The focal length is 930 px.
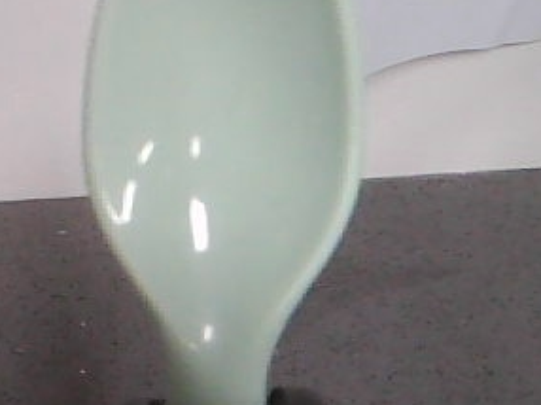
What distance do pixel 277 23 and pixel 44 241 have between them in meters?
0.489

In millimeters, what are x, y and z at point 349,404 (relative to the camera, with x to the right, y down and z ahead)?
(44, 114, 526)

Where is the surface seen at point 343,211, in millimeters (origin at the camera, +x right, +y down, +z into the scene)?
(10, 1, 122)

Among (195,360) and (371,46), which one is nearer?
(195,360)

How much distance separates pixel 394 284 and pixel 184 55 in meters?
0.488

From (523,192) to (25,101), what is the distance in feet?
1.175

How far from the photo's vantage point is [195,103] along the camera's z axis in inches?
4.93

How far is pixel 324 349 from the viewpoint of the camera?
1.819 ft

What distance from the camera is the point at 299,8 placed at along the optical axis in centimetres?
13.1

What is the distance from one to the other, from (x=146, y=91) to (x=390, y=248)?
1.681 feet

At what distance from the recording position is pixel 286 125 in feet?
0.414

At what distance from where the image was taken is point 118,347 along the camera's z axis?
1.762 feet

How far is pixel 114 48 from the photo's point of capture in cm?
12.5

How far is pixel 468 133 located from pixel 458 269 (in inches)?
4.27

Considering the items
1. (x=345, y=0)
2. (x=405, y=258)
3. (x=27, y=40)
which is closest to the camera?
(x=345, y=0)

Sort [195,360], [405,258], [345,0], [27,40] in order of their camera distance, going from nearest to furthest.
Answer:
[195,360] → [345,0] → [27,40] → [405,258]

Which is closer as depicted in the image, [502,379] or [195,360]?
[195,360]

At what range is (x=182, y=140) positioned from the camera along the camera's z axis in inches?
4.85

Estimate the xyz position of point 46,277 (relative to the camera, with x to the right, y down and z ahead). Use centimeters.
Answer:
(-13.9, 4.7, 57.0)

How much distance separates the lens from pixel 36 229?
1.972 feet

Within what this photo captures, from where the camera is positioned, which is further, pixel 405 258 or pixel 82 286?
pixel 405 258

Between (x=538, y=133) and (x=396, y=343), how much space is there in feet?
0.711

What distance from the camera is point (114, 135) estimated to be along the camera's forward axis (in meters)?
0.120
